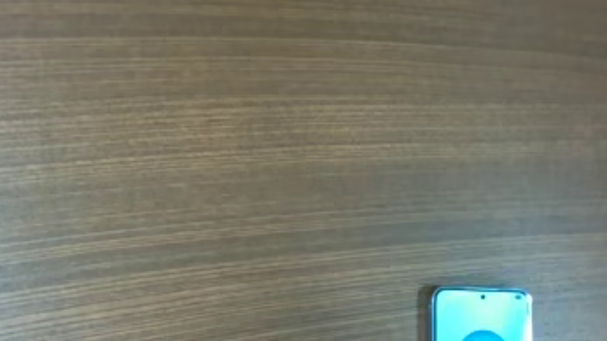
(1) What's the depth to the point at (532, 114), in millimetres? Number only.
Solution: 411
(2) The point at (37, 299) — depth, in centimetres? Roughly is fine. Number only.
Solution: 29
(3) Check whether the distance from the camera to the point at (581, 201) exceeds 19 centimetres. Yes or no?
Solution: Yes.
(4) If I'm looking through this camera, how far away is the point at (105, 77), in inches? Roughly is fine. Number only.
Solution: 13
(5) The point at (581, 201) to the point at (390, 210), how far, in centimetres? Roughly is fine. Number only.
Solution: 15
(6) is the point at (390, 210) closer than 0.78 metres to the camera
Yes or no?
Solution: Yes.
